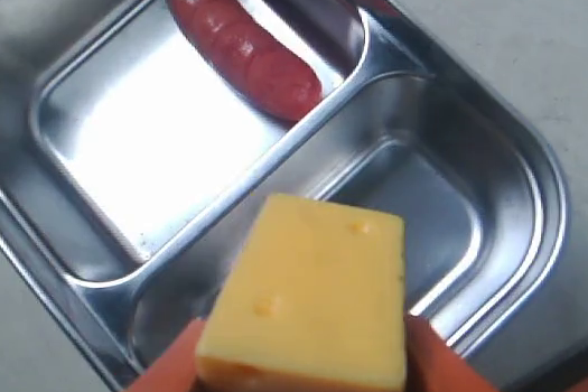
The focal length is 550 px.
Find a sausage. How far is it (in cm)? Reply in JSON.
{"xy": [241, 42], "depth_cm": 22.2}
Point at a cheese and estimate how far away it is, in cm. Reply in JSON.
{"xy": [314, 288], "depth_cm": 9.8}
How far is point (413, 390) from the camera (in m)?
0.10
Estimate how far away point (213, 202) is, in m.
0.19
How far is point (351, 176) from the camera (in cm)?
23.4
